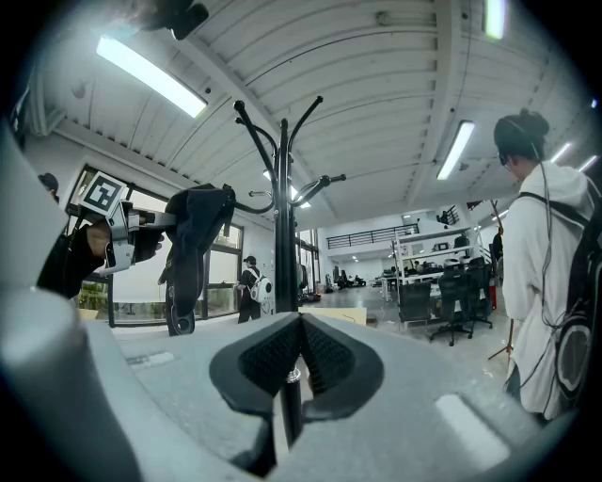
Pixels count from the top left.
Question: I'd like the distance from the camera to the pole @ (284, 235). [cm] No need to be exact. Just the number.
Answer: 31

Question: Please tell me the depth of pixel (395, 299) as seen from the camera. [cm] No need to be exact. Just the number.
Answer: 383

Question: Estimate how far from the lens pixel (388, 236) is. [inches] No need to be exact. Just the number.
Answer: 190

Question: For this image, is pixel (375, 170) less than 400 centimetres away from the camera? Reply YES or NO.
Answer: YES

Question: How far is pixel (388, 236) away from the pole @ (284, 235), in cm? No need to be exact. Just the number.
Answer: 555

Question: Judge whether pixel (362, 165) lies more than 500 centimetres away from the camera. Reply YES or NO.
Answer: NO

